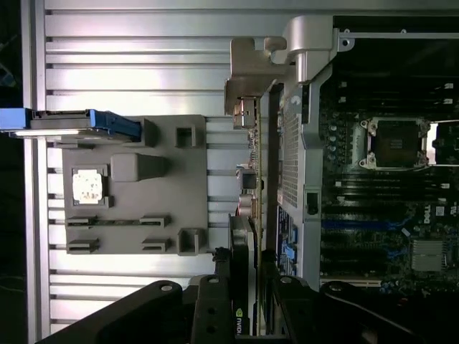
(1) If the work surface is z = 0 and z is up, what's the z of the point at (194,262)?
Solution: 0.0 cm
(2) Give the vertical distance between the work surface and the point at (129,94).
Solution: 0.0 cm
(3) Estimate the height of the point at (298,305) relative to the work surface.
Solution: 33.4 cm
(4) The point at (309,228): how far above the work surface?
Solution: 16.5 cm
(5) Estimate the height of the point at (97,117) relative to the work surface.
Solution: 16.2 cm
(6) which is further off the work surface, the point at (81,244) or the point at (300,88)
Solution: the point at (300,88)
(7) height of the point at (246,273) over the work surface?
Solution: 28.7 cm
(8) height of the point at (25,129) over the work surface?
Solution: 15.7 cm
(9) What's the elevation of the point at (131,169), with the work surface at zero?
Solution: 14.6 cm
